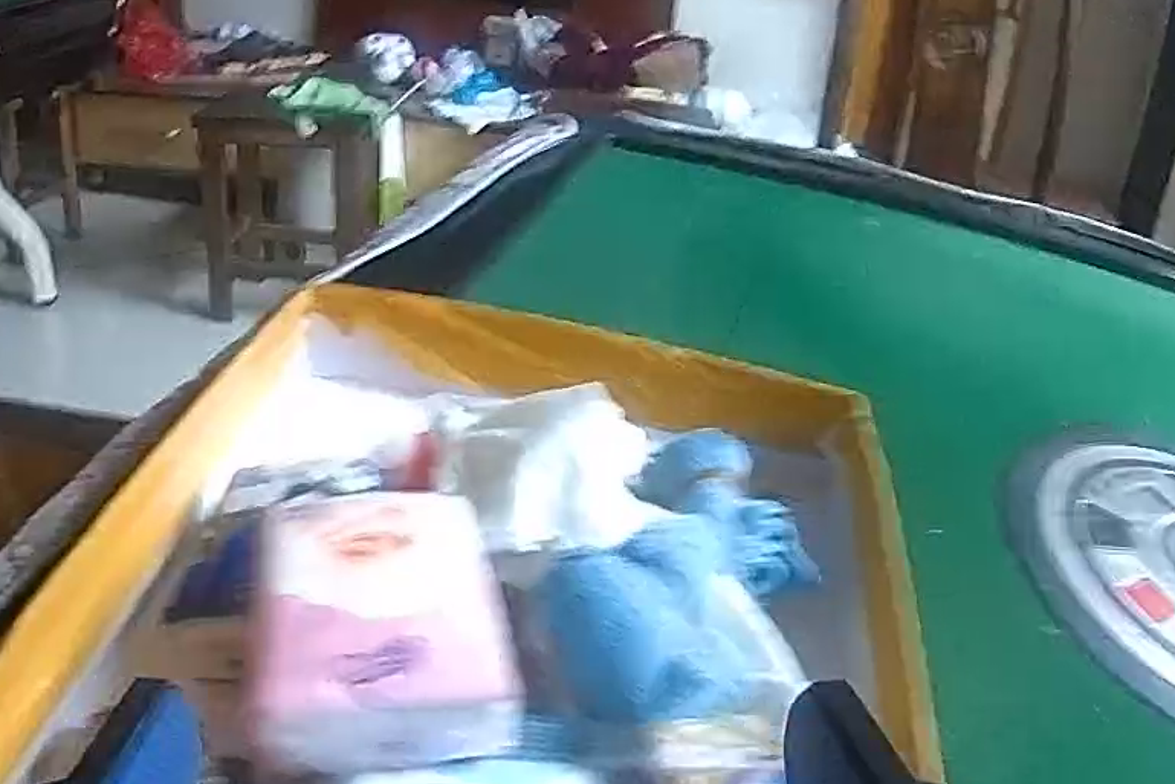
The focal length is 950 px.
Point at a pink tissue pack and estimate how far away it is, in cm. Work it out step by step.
Position in the image: (382, 630)
Endpoints: (247, 647), (507, 616)
Apparent size = √((507 − 247)² + (647 − 616)²) = 262 px
Physical size ≈ 5.7 cm
Distance from the camera = focal length × physical size ÷ apparent size = 950 × 5.7 ÷ 262 = 20.7 cm
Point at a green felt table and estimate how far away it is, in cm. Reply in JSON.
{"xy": [1036, 352], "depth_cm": 48.0}
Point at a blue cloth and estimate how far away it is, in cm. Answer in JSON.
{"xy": [654, 616], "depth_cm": 20.8}
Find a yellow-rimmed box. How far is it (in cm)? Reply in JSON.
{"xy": [891, 540], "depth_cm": 27.2}
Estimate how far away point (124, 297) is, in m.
2.026
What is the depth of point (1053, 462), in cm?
38.7
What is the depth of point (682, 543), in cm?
22.6
